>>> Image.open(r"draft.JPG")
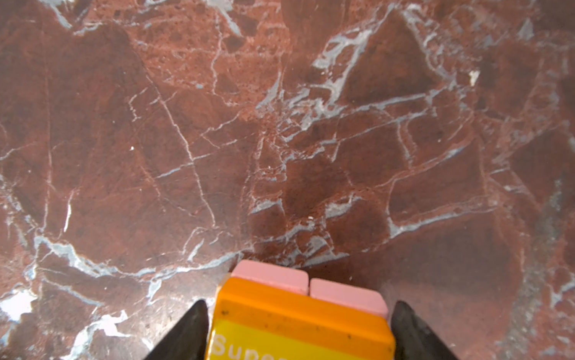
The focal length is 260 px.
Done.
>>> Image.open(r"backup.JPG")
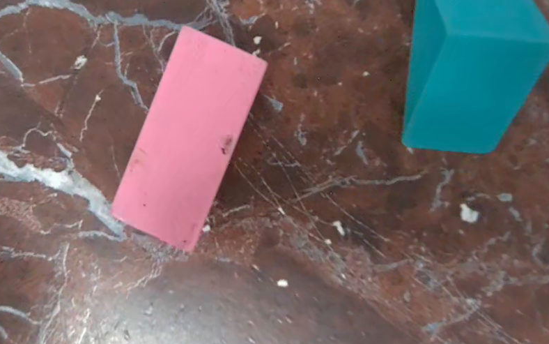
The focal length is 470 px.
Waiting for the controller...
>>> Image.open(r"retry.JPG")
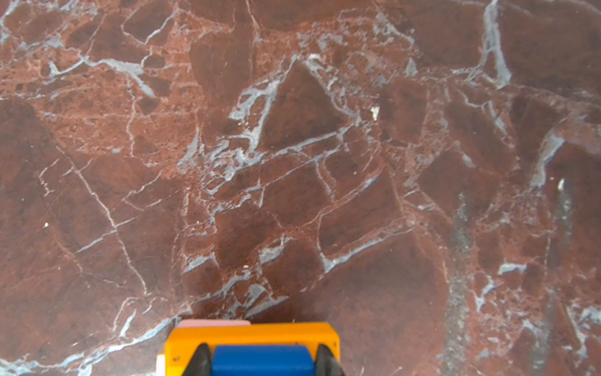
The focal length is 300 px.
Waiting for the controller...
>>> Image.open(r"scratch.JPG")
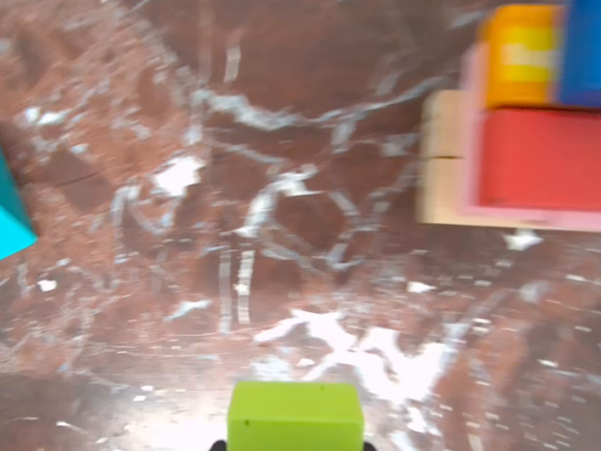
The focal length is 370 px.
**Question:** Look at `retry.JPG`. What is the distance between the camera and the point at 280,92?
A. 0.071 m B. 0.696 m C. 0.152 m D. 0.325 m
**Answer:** C

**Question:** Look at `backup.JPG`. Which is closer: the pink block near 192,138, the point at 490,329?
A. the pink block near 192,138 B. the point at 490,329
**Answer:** A

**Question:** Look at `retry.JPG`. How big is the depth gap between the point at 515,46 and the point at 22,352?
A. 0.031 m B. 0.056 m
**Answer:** B

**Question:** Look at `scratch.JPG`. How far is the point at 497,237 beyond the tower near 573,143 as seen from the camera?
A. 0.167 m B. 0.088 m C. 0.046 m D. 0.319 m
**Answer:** C

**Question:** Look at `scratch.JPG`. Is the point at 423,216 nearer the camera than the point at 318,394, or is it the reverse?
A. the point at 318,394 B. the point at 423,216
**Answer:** A

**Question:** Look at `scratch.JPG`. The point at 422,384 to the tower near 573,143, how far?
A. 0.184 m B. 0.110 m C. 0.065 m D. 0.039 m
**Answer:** B

